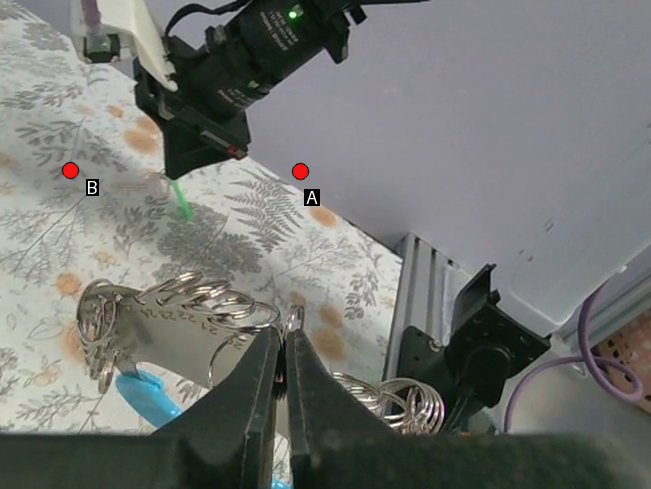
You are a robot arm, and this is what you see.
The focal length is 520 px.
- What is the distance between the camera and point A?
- 75.6 centimetres
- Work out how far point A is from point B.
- 34.6 centimetres
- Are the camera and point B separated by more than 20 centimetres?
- Yes
